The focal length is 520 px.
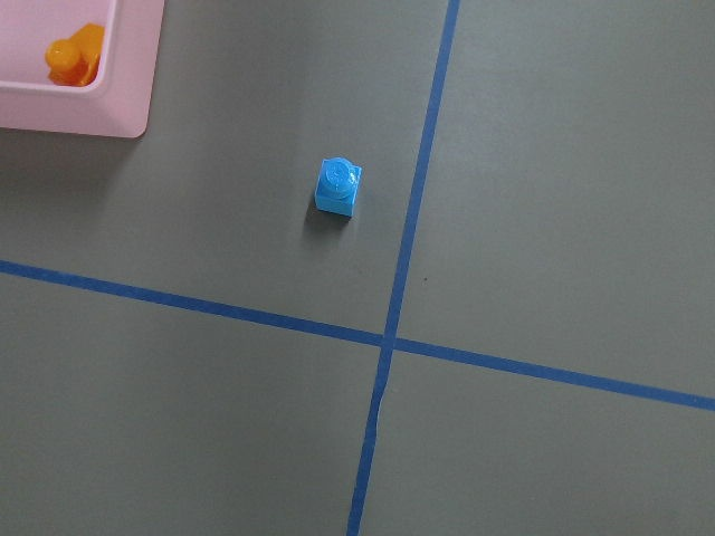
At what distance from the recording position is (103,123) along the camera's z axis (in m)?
0.396

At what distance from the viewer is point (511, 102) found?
0.454m

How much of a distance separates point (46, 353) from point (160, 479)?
13.5 cm

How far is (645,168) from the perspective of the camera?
17.69 inches

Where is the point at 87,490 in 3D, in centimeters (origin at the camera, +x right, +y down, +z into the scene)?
(-20.7, 17.2, 39.3)

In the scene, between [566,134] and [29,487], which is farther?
[566,134]

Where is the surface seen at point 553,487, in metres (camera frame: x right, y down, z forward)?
(0.153, 0.174, 0.407)

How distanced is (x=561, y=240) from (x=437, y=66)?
0.187 m

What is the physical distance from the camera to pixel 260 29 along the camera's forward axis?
45.6cm

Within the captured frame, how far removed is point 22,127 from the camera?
0.421 meters

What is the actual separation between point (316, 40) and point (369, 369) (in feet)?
0.947

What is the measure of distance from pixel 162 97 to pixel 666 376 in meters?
0.482

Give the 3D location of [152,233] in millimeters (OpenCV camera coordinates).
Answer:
(-170, -27, 425)

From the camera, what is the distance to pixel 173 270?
42.1 centimetres

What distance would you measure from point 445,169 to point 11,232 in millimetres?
363

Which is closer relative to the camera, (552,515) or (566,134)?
(552,515)

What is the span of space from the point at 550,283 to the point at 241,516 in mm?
308

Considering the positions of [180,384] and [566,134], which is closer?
[180,384]

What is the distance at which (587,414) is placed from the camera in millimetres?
416

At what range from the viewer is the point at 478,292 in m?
0.428

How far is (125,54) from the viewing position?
37.6 cm
